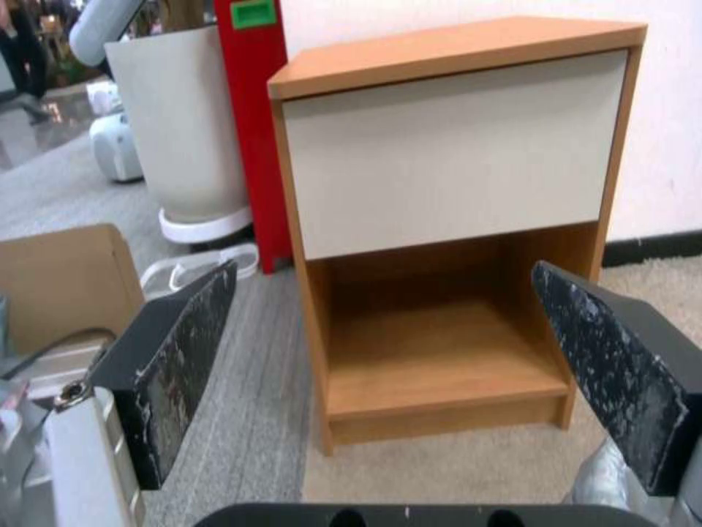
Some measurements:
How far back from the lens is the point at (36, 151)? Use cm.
269.3cm

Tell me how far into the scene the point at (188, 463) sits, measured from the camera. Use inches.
23.6in

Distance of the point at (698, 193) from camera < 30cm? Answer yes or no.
no

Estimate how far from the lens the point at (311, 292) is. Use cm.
47.7cm

